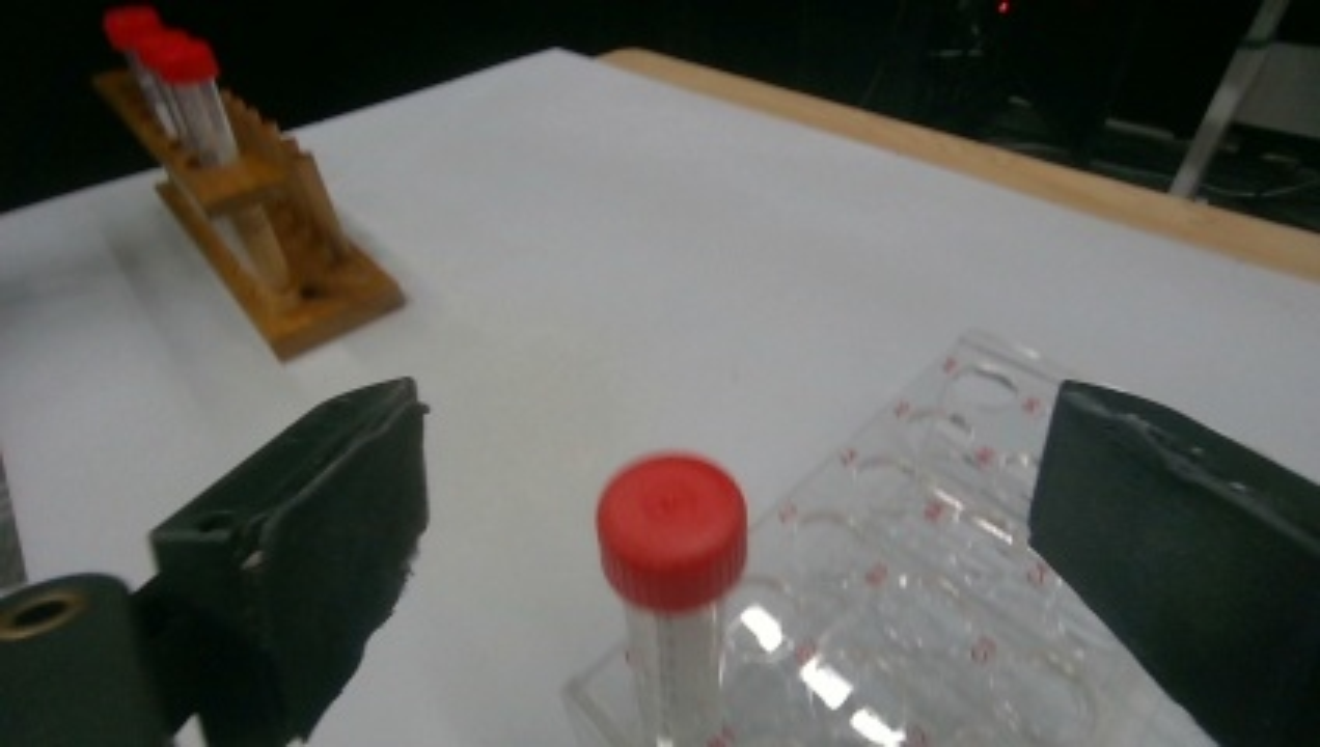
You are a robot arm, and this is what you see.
Q1. Compared to 2 inches, is the red cap at x=670, y=512 wider? True or false?
A1. False

Q2. Say the depth of the wooden rack at x=309, y=287. [inches] Number only.
A2. 14

